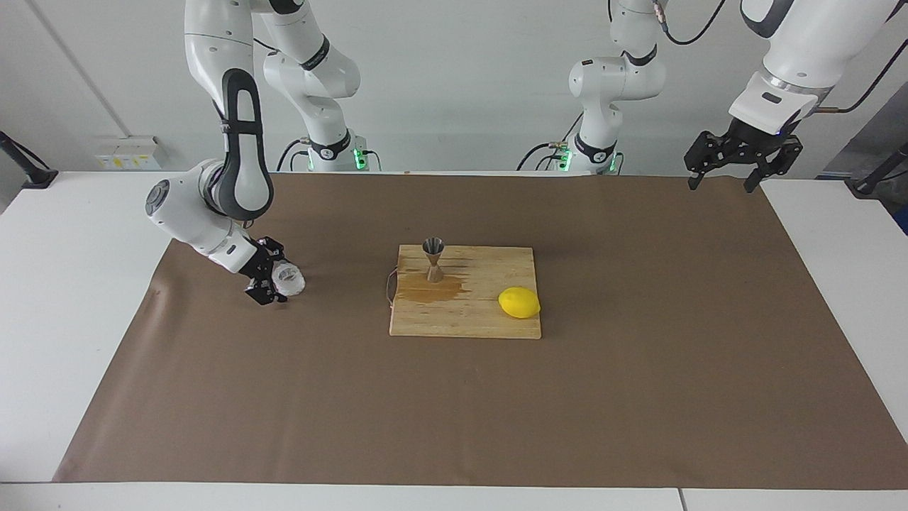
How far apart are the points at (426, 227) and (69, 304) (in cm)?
83.3
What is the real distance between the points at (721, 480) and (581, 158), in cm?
90.0
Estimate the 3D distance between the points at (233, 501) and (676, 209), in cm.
120.5
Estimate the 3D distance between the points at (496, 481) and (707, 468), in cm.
39.2
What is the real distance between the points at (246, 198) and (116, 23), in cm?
127.8
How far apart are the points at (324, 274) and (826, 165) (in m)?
2.411
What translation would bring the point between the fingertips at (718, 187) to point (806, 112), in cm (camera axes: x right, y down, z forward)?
0.2, -6.7, -18.0
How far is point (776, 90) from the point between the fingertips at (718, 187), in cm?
21.0
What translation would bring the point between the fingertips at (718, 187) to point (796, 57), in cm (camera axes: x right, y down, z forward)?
-3.6, -12.2, -21.0
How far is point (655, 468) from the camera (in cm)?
79.8
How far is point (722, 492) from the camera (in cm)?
78.4
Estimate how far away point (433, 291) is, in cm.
99.9
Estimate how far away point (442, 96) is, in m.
1.760
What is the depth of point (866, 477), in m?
0.804
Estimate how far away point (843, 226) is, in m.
1.166
